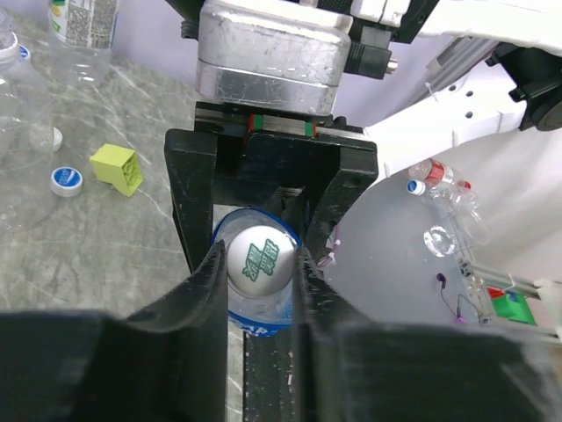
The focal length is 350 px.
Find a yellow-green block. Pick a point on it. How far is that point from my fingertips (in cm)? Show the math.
Where the fingertips would meet: pixel (266, 254), depth ≈ 14.9 cm
Yellow-green block: pixel (116, 166), depth ≈ 37.8 cm
Forward = object depth - fingertip depth = 37.8 - 14.9 = 22.9 cm
Right of the fingertips ≈ -17.5 cm
Down from the fingertips ≈ -6.9 cm
Distance = √(forward² + right² + down²) = √(22.9² + (-17.5)² + (-6.9)²) = 29.6 cm
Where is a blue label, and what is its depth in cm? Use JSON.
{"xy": [67, 176], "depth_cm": 37.2}
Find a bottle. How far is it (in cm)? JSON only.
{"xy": [81, 25], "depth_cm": 38.3}
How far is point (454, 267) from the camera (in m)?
0.709
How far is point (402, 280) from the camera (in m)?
0.599
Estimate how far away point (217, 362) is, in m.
0.096
